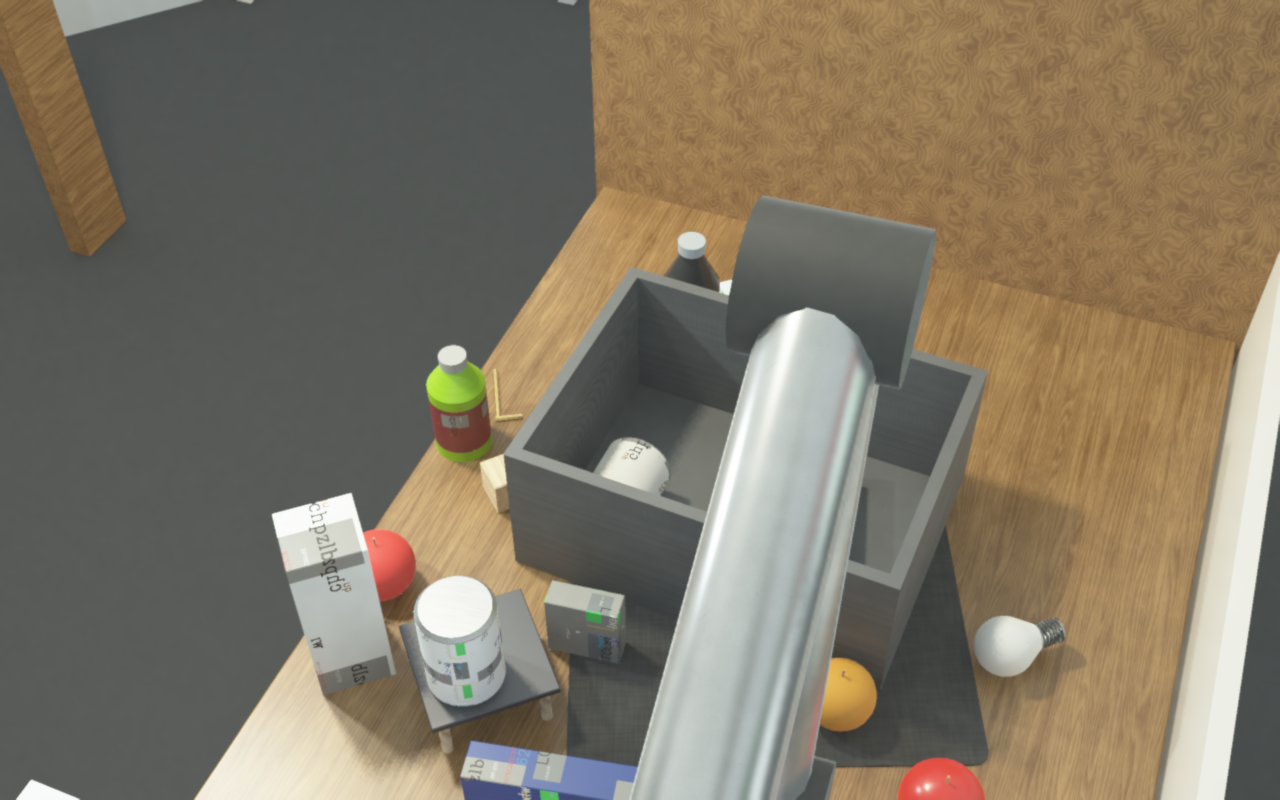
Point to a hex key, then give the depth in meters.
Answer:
[497, 401], 1.716 meters

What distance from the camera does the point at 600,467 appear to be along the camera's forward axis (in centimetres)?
156.0

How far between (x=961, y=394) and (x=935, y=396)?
0.029m

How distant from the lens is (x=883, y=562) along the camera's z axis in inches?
61.06

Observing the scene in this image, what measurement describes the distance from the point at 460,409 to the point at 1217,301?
0.898 m

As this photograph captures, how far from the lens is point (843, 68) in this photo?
67.93 inches

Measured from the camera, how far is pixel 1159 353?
1769 mm

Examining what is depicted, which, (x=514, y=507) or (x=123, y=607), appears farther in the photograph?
(x=123, y=607)

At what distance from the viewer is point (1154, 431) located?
1.682 m

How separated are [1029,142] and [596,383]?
57.6cm

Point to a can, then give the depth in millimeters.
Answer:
(460, 640), 1294 millimeters

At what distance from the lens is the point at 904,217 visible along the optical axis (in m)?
1.840

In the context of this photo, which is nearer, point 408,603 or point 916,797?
point 916,797

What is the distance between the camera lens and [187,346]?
2.724 m

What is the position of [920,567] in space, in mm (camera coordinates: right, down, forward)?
(275, 164, 1453)

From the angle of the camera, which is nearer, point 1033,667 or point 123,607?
point 1033,667

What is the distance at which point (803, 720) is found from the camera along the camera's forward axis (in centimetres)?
111.4

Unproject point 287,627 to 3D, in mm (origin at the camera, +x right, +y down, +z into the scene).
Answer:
(-546, 352, 2293)

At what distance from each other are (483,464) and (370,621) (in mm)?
262
